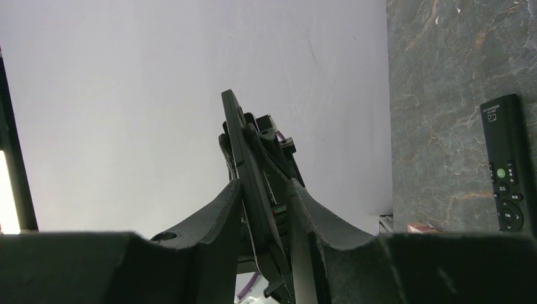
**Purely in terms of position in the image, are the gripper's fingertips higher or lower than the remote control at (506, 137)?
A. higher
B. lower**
B.

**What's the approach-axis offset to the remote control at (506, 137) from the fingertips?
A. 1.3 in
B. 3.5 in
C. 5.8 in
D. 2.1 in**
B.

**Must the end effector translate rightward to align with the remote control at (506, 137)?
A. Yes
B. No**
A.

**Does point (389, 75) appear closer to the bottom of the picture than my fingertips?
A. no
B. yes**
A.

